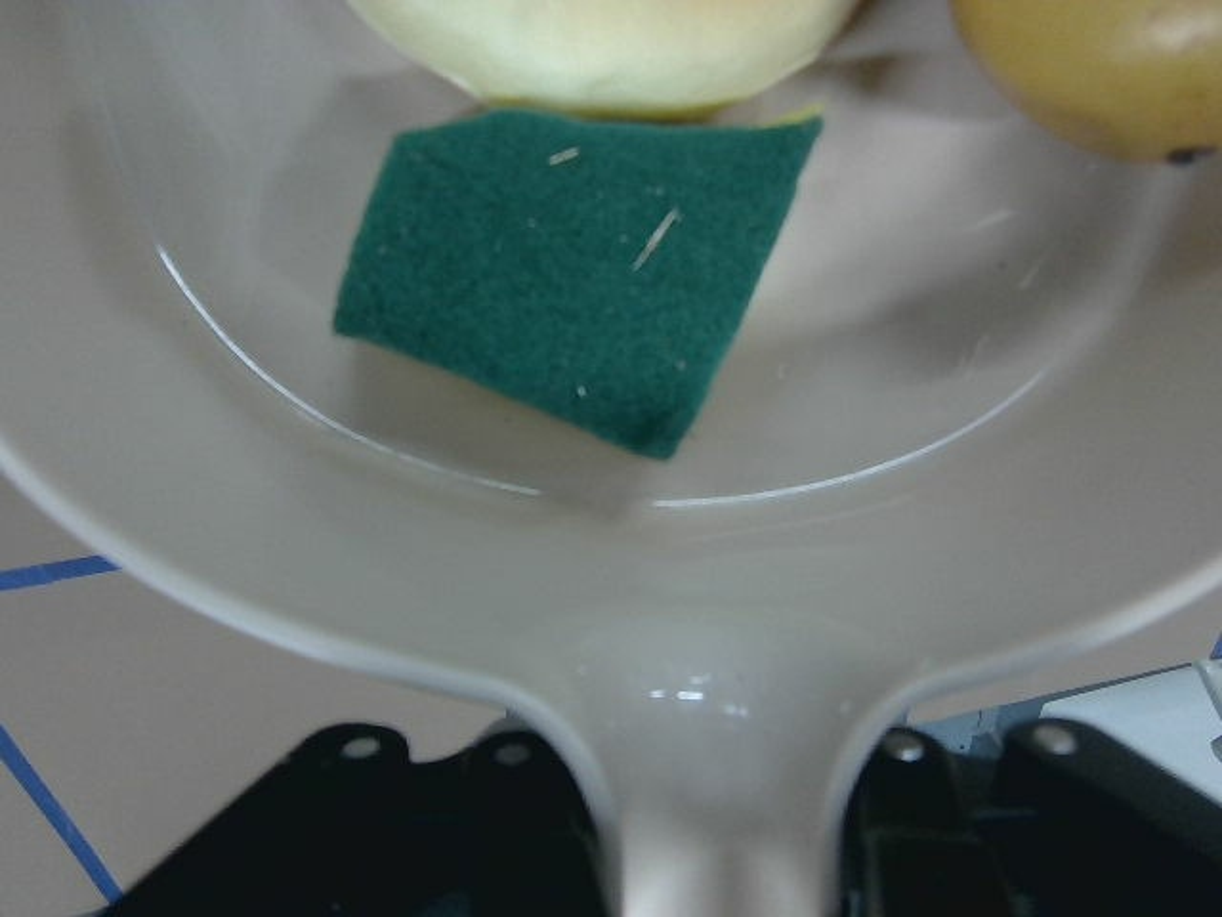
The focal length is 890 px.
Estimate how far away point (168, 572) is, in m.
0.125
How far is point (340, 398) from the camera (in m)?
0.173
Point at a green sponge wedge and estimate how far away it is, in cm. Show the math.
Position in the image: (575, 268)
Endpoints: (390, 149), (752, 295)
Apparent size = √((752 − 390)² + (295 − 149)²) = 390 px
Physical size ≈ 6.7 cm
Distance = focal length × physical size / apparent size = 890 × 6.7 / 390 = 15.3 cm
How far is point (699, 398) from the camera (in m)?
0.161
